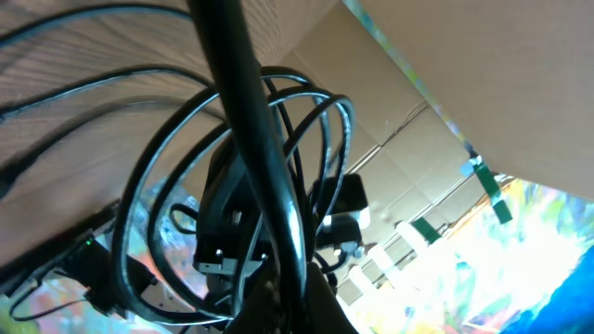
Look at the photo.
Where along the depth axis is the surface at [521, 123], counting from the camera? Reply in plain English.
The range from the camera to the surface at [521, 123] is 679 mm.
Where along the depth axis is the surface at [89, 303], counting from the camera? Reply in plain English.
The range from the camera to the surface at [89, 303] is 468 mm.
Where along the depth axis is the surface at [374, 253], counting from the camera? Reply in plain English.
The range from the camera to the surface at [374, 253] is 1185 mm.
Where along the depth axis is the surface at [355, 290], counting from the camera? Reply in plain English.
The range from the camera to the surface at [355, 290] is 1221 mm.
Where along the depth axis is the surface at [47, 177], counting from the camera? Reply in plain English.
The range from the camera to the surface at [47, 177] is 280 mm.
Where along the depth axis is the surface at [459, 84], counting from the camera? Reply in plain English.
The range from the camera to the surface at [459, 84] is 797 mm.
